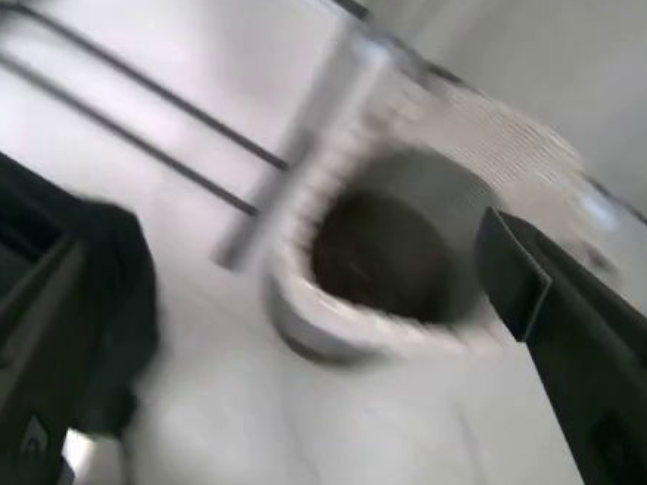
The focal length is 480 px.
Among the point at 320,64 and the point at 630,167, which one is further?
the point at 630,167

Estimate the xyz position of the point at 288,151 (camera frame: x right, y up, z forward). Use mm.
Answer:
(-84, 211, 1097)

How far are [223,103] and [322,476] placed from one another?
804mm

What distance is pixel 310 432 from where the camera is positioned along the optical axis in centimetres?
92.5

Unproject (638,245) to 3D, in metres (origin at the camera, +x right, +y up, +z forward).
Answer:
(0.749, -0.006, 1.239)

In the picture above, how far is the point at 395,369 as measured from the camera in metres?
1.05

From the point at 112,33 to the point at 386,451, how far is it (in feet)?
3.48

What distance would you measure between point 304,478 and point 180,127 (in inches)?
29.40

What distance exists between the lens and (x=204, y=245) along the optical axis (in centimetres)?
94.0

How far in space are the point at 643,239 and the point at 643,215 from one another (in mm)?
369

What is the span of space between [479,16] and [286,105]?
524 mm

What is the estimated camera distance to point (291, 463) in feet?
2.92

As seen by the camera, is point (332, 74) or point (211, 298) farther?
point (332, 74)

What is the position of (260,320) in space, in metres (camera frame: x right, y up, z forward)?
(-0.129, -0.155, 0.947)

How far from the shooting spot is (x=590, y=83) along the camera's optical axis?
4.106ft

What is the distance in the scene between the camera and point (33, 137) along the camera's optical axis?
85.4 centimetres

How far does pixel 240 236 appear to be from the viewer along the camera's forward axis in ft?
3.22

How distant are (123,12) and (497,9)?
2.882ft

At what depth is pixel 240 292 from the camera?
3.109ft

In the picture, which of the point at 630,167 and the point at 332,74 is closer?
the point at 332,74

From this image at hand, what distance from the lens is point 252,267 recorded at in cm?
97.3

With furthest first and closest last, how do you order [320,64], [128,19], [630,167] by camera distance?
1. [630,167]
2. [320,64]
3. [128,19]

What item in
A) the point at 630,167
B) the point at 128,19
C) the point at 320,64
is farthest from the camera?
the point at 630,167
